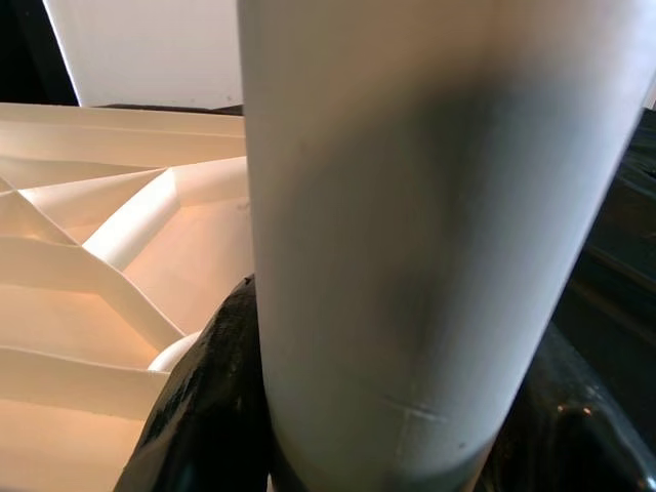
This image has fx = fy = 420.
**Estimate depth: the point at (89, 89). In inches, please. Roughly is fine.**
Depth: 18 inches.

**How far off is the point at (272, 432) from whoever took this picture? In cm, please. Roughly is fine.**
6 centimetres or so.

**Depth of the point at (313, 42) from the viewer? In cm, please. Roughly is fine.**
4 centimetres or so.

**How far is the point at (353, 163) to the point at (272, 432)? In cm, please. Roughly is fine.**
About 4 centimetres, straight-line.

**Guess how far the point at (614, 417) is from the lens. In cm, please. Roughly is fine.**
Depth: 6 centimetres.

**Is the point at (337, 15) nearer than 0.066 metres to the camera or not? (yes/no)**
yes

